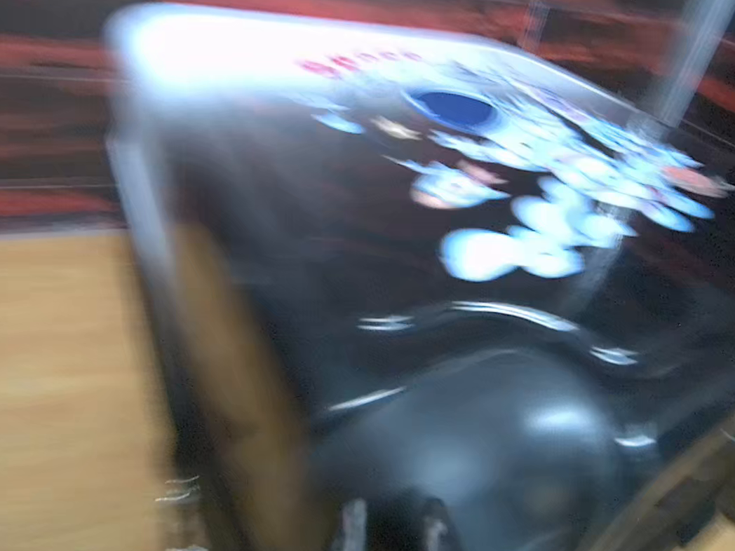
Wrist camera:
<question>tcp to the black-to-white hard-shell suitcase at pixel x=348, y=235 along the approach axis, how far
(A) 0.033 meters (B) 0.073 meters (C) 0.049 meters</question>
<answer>(B) 0.073 meters</answer>
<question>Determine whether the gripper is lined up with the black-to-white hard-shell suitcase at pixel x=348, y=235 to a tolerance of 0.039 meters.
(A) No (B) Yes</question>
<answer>(B) Yes</answer>
